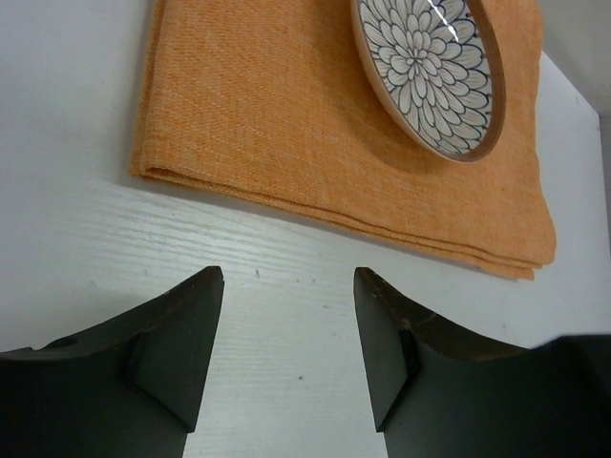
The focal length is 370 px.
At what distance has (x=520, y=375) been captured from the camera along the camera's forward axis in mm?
43

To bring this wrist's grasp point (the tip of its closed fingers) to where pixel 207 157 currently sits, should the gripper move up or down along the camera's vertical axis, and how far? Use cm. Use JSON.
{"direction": "up", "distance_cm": 5.5}

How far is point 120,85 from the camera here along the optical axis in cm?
19.4

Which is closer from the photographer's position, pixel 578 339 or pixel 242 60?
pixel 578 339

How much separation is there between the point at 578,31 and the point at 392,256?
52.5 centimetres

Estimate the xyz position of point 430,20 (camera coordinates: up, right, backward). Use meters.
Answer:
(0.204, 0.117, -0.353)

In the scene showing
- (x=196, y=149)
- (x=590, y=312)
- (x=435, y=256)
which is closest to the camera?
(x=196, y=149)

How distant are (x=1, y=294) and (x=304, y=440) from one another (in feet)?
0.594

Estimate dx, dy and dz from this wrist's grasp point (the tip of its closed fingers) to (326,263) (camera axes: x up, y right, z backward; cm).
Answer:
(-0.4, 1.9, -11.2)

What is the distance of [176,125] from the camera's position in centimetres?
18.1

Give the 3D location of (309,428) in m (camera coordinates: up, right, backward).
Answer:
(-0.124, 0.001, -0.236)

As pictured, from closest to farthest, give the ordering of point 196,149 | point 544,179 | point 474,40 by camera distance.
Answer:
point 196,149 < point 474,40 < point 544,179

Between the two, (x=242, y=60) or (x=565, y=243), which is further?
(x=565, y=243)

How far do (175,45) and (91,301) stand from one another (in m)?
0.134

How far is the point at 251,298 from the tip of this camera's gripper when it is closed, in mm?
83

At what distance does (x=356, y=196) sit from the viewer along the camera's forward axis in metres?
0.261

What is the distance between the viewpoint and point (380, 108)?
0.997ft

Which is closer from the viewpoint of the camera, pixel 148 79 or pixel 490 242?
pixel 148 79

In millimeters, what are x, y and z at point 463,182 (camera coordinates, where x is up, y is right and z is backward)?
(48, 146, -349)

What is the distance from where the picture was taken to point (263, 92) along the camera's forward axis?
0.232 meters

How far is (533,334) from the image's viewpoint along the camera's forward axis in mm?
432

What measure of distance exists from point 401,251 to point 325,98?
13.6cm

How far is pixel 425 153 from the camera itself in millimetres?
329

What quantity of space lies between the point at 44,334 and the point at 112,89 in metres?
0.124

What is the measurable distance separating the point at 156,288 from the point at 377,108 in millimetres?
217

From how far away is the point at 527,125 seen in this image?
1.492 ft

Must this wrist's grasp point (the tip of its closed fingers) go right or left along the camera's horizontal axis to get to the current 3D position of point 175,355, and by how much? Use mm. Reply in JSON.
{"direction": "left", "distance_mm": 28}
